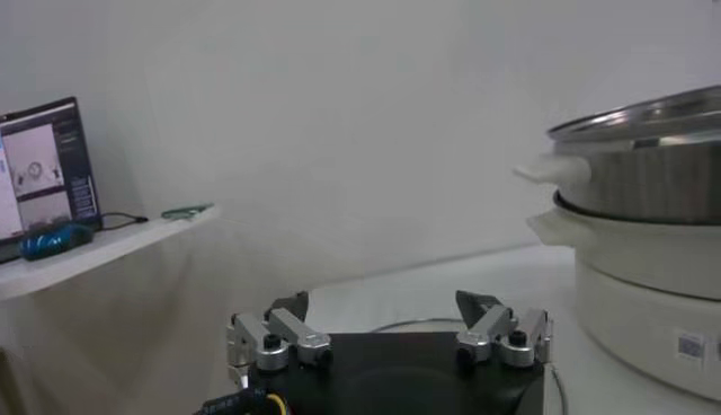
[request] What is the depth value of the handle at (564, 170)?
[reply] about 31.6 centimeters
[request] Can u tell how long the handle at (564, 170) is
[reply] about 7.0 centimeters
